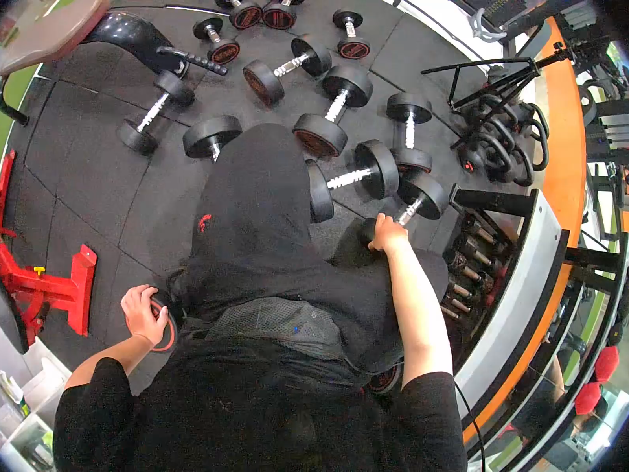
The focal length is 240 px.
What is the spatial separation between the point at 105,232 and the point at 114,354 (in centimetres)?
59.1

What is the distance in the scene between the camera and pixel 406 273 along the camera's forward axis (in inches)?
16.34

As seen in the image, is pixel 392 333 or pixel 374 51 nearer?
pixel 392 333

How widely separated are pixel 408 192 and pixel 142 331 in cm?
86.9

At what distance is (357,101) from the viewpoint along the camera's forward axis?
0.671 m

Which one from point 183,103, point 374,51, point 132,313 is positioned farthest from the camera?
point 374,51

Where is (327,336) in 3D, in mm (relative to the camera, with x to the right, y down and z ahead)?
(21, 154, 349)

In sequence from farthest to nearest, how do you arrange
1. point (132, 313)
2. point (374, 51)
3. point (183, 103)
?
point (374, 51) > point (183, 103) > point (132, 313)

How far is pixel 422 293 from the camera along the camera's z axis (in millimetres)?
380

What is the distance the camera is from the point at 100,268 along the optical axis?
0.670 metres

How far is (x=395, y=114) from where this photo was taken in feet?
2.351

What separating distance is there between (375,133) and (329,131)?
23.4 centimetres

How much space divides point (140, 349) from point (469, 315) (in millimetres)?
1146

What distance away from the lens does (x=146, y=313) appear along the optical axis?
43.9cm

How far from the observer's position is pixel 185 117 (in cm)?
64.7

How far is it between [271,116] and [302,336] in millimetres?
676

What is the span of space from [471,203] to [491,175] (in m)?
0.162

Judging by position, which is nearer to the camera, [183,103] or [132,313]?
[132,313]

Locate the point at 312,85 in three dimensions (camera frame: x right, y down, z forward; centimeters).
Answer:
(0.2, -53.8, 74.6)

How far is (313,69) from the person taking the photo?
2.145ft

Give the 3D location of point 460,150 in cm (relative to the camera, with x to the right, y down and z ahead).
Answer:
(58.2, -33.7, 78.4)

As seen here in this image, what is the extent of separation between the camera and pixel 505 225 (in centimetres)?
75.7
